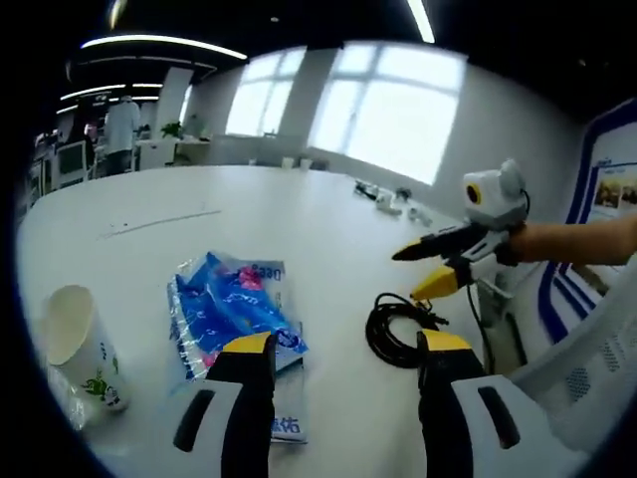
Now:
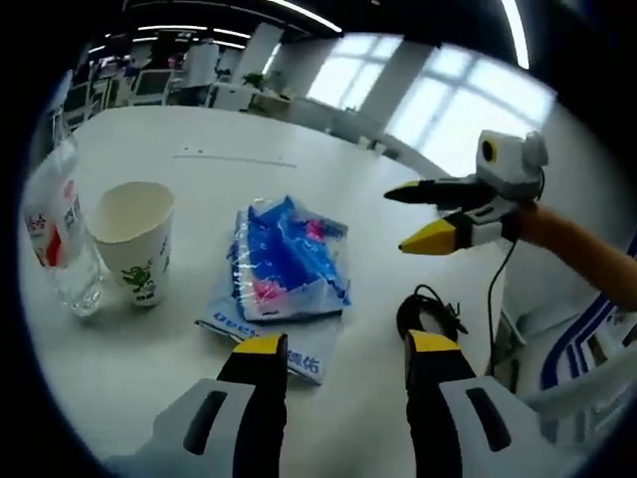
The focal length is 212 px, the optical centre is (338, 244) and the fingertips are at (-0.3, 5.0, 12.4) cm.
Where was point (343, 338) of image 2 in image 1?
[313, 384]
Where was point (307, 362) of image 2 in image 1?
[285, 424]
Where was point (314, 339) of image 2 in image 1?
[282, 398]
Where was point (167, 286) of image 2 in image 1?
[127, 385]
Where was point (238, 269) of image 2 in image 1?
[183, 348]
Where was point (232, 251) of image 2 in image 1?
[173, 329]
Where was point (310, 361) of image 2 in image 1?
[287, 422]
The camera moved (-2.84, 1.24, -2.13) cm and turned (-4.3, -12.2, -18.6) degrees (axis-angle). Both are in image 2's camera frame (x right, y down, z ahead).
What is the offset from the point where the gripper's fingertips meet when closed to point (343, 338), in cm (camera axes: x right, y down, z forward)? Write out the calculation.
Match in image 1: (313, 384)
Lens distortion: too large to triangulate
Estimated depth ≈ 19.2 cm
Right of the camera ≈ 0.5 cm
Down from the camera ≈ 9.1 cm
Offset = (right, down, depth) - fingertips = (0.5, 9.1, 19.2) - (-0.3, 5.0, 12.4) = (0.8, 4.1, 6.8) cm
Between the fingers? no
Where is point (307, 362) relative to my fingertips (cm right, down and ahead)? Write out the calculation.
Match in image 1: (285, 424)
Lens distortion: too large to triangulate
Estimated depth ≈ 14.5 cm
Right of the camera ≈ -2.5 cm
Down from the camera ≈ 9.2 cm
Offset = (right, down, depth) - fingertips = (-2.5, 9.2, 14.5) - (-0.3, 5.0, 12.4) = (-2.2, 4.2, 2.1) cm
Between the fingers? no
